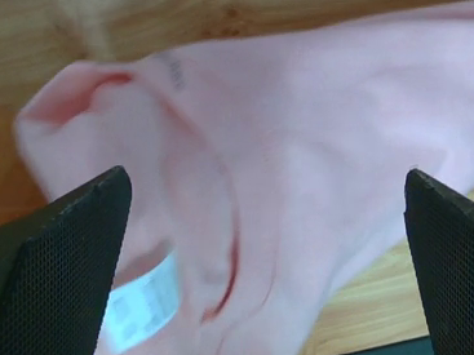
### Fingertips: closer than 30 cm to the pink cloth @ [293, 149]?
Yes.

